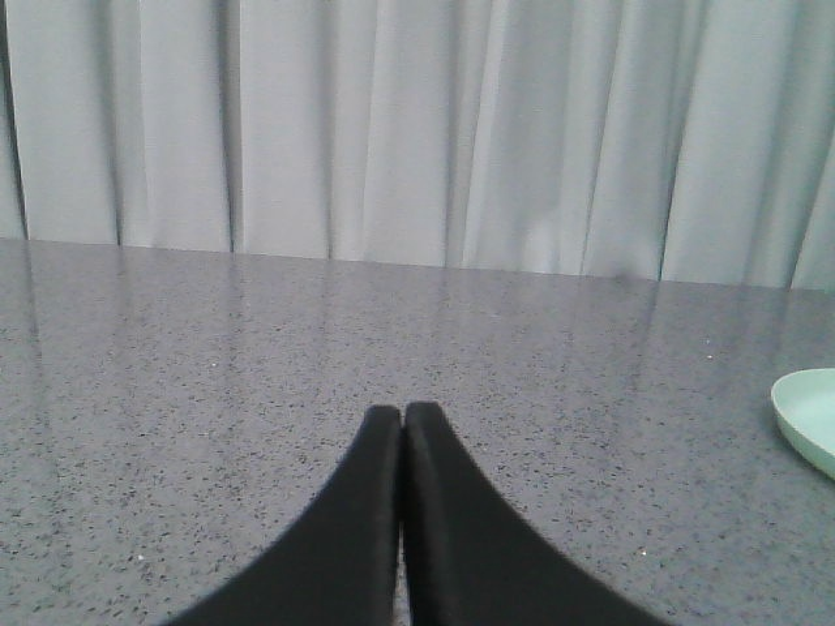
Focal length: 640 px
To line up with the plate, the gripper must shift right.
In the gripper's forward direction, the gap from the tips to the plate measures 11.3 inches.
